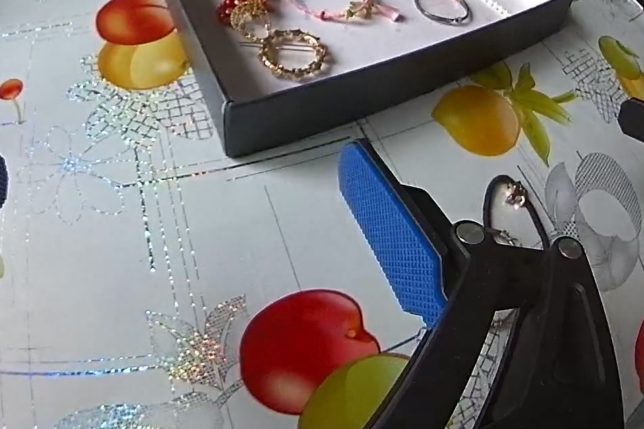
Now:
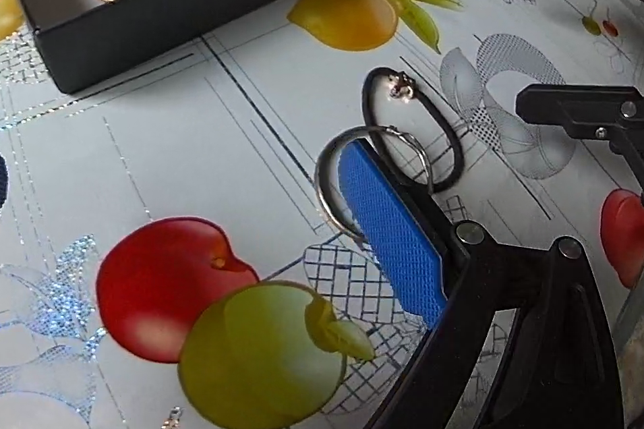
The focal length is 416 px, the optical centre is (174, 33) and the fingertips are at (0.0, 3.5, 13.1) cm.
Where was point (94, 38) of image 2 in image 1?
[278, 116]
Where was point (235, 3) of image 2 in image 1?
[391, 95]
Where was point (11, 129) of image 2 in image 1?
[171, 183]
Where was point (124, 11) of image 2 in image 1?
[304, 94]
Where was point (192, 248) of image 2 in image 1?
[330, 318]
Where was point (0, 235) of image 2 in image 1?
[152, 284]
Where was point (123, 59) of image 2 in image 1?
[291, 134]
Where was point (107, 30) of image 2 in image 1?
[291, 110]
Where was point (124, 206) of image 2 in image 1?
[277, 273]
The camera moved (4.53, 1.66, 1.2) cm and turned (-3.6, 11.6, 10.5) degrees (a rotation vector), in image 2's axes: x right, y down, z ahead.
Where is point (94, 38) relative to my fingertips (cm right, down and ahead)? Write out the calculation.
Match in image 1: (278, 116)
Lens distortion: small
Corrected for the turn = (278, 116) rotated by (3.6, -11.6, -10.5) degrees = (202, 75)
Disparity in x = 202 − 94 = 108 px
Pixels from centre = 202 − 174 = 28 px
Depth = (focal length × move right − pixels from centre × move ahead) / disparity = (416 × 4.53 − 28 × 1.2) / 108 = (1884.48 − 33.6) / 108 = 1850.88 / 108 = 17.1 cm
Right of the camera = (x − centre x) × depth / focal length = (94 − 174) × 17.1 / 416 = -3.3 cm
Down from the camera = (y − centre y) × depth / focal length = (38 − 33) × 17.1 / 416 = 0.2 cm
Offset = (right, down, depth) − fingertips = (-3.3, 0.2, 17.1) − (0.0, 3.5, 13.1) = (-3.3, -3.3, 4.0) cm
Would closing now pinch that exact spot? no
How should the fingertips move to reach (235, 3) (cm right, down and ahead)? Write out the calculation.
Match in image 1: (391, 95)
Lens distortion: too large to triangulate
Depth ≈ 20.1 cm
Right of the camera = (x − centre x) × depth / focal length = (235 − 174) × 20.1 / 416 = 2.9 cm
Down from the camera = (y − centre y) × depth / focal length = (3 − 33) × 20.1 / 416 = -1.4 cm
Offset = (right, down, depth) − fingertips = (2.9, -1.4, 20.1) − (0.0, 3.5, 13.1) = (2.9, -4.9, 7.0) cm
Would closing now pinch that exact spot? no
